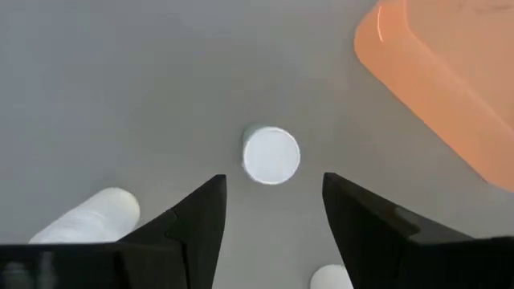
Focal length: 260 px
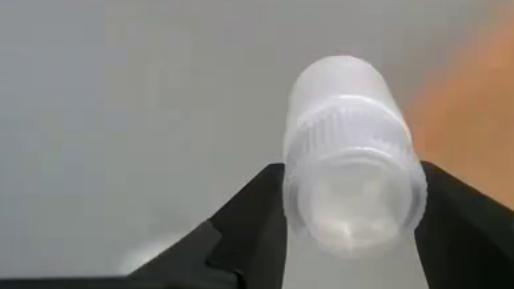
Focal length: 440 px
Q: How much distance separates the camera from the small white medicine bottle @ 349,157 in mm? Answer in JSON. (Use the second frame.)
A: {"estimate_mm": 98}
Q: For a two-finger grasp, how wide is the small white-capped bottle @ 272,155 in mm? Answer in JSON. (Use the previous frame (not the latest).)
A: {"estimate_mm": 29}
